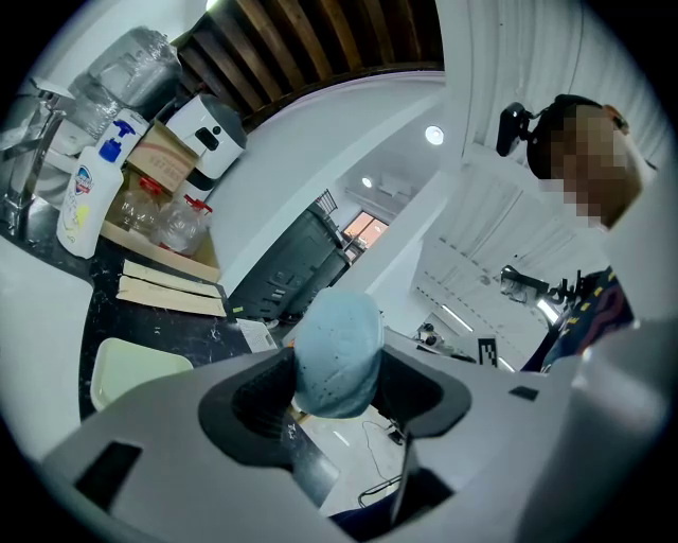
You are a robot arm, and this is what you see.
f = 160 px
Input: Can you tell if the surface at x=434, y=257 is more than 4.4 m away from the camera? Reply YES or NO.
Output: NO.
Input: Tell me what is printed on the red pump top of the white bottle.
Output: The pump top is blue, not red.
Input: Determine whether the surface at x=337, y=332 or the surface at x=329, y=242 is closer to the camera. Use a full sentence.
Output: The surface at x=337, y=332 and the surface at x=329, y=242 differ in depth, and the closer of them is the surface at x=337, y=332.
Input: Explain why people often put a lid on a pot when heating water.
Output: A lid traps heat and steam, so the water boils sooner and uses less energy.
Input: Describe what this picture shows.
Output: A gripper holds a light blue, rounded block in a bright room, with a dark counter holding bottles and boxes on the left and a person wearing head-mounted gear on the right.
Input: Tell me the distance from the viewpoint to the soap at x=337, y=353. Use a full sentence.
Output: From the lens, the soap at x=337, y=353 is about 0.08 m away.
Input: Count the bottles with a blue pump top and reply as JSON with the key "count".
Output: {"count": 1}
